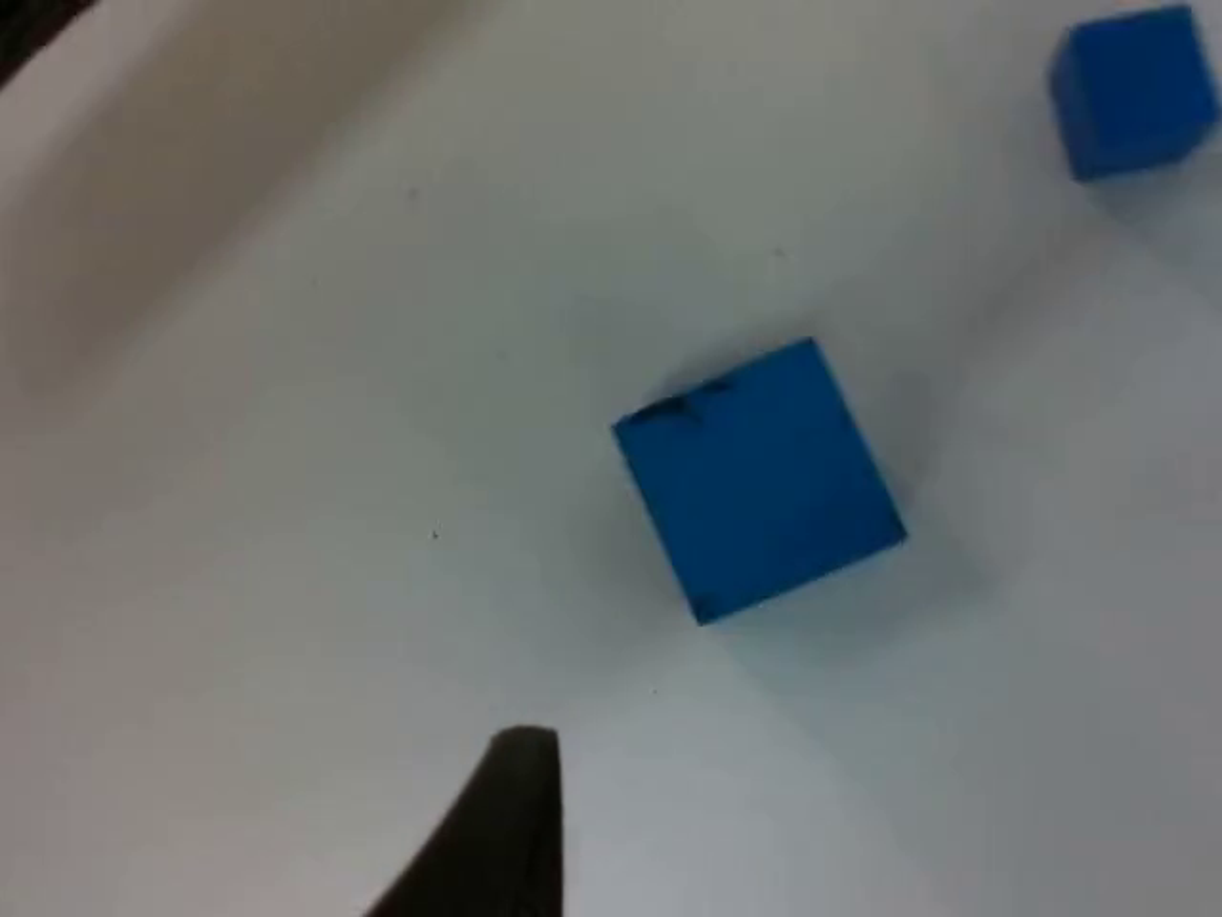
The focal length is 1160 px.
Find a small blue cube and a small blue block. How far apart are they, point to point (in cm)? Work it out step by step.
Small blue cube: pixel (1131, 85), depth ≈ 28.1 cm
Small blue block: pixel (766, 495), depth ≈ 25.7 cm
Gap in the image plane ≈ 13.3 cm
Depth gap = 28.1 - 25.7 = 2.4 cm
Straight-line distance = √(gap in the image plane² + depth gap²) = √(13.3² + 2.4²) = 13.5 cm
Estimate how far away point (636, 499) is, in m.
0.31
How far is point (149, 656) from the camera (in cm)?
31.8
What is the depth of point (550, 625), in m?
0.31
